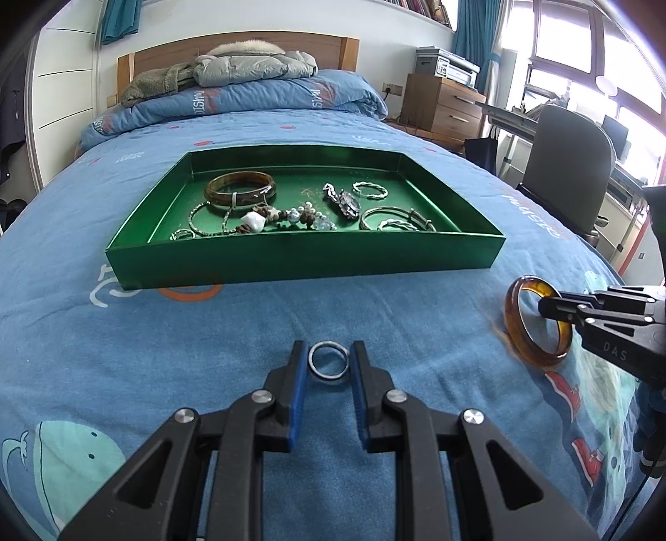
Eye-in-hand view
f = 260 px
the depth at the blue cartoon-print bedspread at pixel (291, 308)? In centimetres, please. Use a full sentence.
The blue cartoon-print bedspread at pixel (291, 308) has a depth from the camera of 14.3cm.
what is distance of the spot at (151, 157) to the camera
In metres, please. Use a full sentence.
From the lens, the spot at (151, 157) is about 0.362m away.
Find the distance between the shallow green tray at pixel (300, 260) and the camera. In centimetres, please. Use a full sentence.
From the lens, the shallow green tray at pixel (300, 260) is about 15.0cm away.
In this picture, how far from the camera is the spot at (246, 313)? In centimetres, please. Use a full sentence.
Relative to the camera, the spot at (246, 313) sits at a depth of 13.7cm.
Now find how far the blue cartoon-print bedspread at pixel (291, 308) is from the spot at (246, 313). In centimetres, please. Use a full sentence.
From the spot at (246, 313) to the blue cartoon-print bedspread at pixel (291, 308) it is 2.6cm.
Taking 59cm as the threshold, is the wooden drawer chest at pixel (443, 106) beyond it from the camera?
yes
